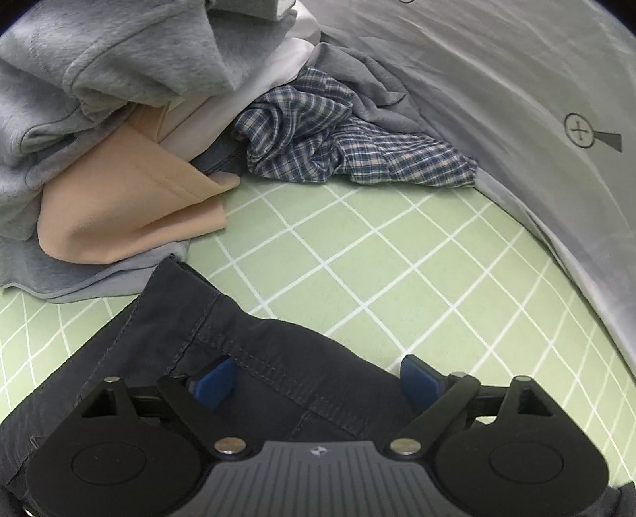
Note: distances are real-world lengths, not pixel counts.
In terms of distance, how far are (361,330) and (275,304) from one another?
54 millimetres

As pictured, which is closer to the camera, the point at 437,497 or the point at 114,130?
the point at 437,497

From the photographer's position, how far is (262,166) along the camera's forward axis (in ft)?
0.700

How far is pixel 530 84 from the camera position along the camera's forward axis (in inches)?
5.46

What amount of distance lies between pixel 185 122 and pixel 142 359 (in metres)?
0.143

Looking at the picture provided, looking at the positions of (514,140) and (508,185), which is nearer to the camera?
(514,140)

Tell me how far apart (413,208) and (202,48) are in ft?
0.615

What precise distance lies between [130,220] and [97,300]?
0.069 metres

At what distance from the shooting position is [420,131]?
0.257m

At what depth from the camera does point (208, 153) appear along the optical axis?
0.643 feet

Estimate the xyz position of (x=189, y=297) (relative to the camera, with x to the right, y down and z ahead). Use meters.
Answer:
(-0.071, 0.006, 0.156)

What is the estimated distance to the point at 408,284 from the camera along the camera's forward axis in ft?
0.621

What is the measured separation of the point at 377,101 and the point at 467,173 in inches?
4.29

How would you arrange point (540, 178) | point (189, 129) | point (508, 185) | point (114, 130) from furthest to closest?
point (508, 185) > point (540, 178) > point (189, 129) > point (114, 130)

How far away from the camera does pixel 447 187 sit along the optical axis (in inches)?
8.86

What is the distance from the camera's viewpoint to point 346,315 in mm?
178

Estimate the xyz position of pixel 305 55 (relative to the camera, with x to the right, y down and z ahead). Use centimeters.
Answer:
(-0.9, -19.0, 19.0)

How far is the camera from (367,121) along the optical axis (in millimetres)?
243

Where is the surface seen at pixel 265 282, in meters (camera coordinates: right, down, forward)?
(-0.032, -0.003, 0.187)

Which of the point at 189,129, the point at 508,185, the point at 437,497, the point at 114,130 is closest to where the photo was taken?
the point at 437,497

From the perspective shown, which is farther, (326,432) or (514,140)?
(514,140)

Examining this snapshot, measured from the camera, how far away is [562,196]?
17.6 centimetres

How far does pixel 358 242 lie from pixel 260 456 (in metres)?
0.168
